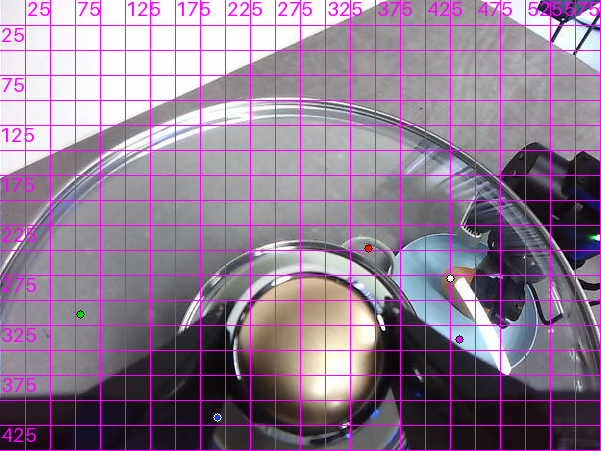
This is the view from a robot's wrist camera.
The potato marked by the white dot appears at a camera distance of 53 cm.
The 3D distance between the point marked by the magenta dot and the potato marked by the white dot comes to 7 cm.
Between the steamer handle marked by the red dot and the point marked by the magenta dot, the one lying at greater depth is the steamer handle marked by the red dot.
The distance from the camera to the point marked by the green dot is 52 cm.
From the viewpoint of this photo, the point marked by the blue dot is 11 cm away.
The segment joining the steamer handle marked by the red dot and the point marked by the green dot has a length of 38 cm.
